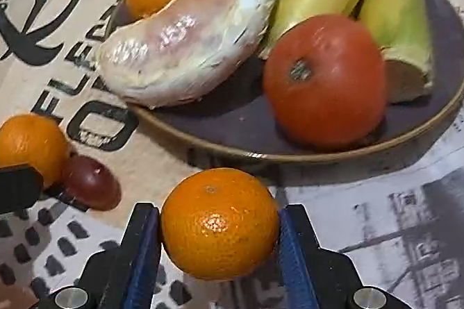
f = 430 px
What's the red tomato located at (326, 69)'s width? No need to be exact. Spell it out.

two inches

Compute the depth of the grape in camera coordinates. No need to be exact. Spell it out.

seven inches

Range to the dark plate? No need to be exact. Spell it out.

seven inches

How far off is the red tomato located at (326, 69) from whoever took this picture? No need to be exact. Spell it out.

six inches

